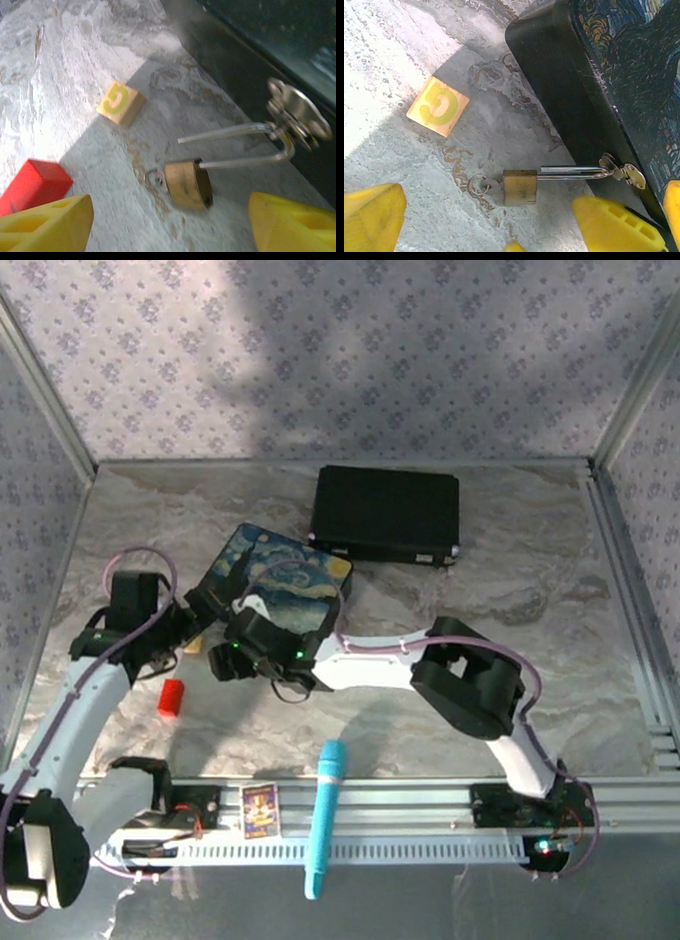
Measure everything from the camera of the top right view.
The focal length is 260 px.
The gripper's remaining advance to be level with the padlock at pixel (519,186) is 7.7 cm.
The gripper's remaining advance to be level with the key at pixel (478,185) is 8.2 cm.
The gripper's remaining advance to be level with the painted box at pixel (644,73) is 8.1 cm.
The left/right gap between the gripper fingers and the padlock at pixel (519,186) measures 0.9 cm left.
